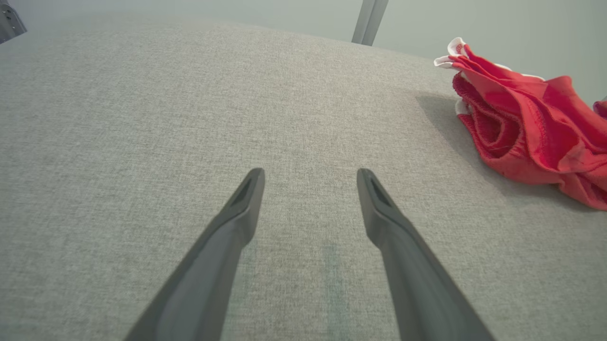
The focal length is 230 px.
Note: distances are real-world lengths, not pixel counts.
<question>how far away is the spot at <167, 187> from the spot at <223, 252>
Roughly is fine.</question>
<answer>Around 10 centimetres.</answer>
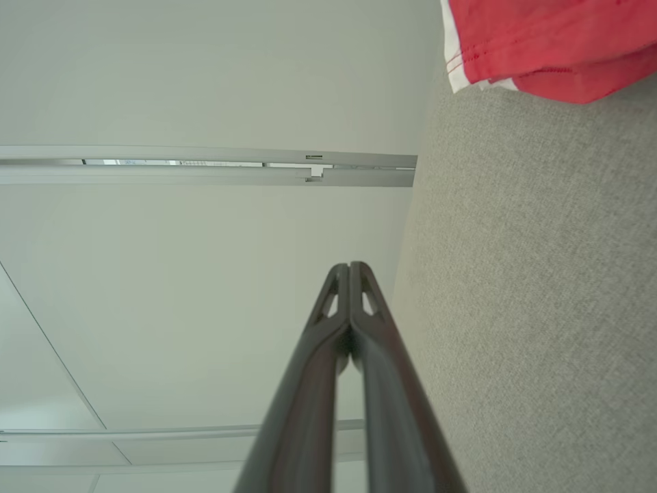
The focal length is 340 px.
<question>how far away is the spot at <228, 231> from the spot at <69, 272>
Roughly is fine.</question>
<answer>Around 41 centimetres.</answer>
